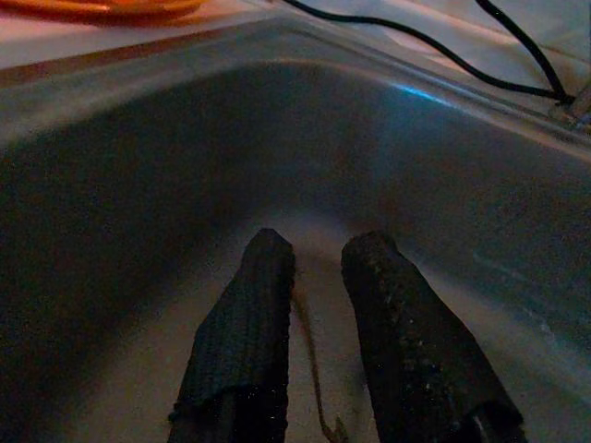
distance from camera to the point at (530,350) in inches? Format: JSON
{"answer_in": 13.2}

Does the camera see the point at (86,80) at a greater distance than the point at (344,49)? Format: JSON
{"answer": false}

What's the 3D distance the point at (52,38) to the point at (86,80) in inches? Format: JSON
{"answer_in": 2.1}

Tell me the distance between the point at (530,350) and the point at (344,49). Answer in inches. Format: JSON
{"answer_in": 12.4}

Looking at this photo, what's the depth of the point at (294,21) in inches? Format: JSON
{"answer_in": 12.9}

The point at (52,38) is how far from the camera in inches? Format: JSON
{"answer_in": 7.6}

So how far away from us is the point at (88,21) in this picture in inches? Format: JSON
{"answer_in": 8.6}

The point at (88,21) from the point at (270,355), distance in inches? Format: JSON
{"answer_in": 9.5}

